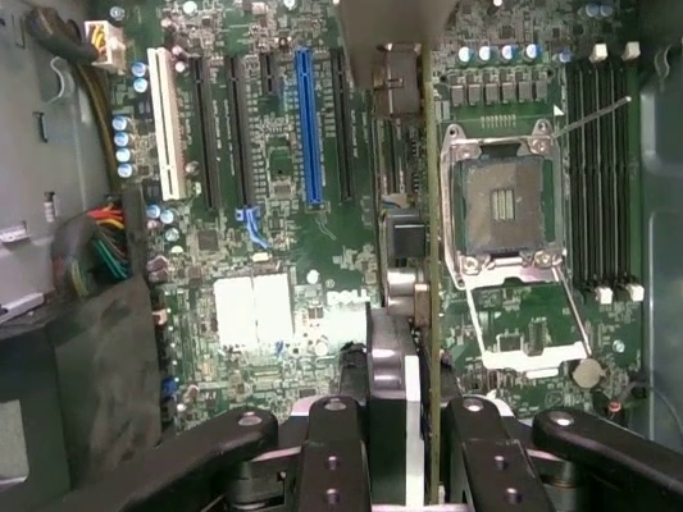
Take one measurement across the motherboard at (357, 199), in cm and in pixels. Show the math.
Actual size ≈ 30.3 cm
Edge pixels: (148, 227), (638, 163)
Size in the image = √((638 - 148)² + (227 - 163)²) = 494 px
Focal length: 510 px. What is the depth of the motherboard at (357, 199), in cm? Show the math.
Distance = focal length · actual size / size in the image = 510 · 30.3 / 494 = 31.3 cm
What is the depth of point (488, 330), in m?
0.32
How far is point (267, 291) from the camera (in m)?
0.31
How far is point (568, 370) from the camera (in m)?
0.33
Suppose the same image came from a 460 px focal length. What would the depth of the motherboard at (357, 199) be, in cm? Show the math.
Distance = focal length · actual size / size in the image = 460 · 30.3 / 494 = 28.2 cm
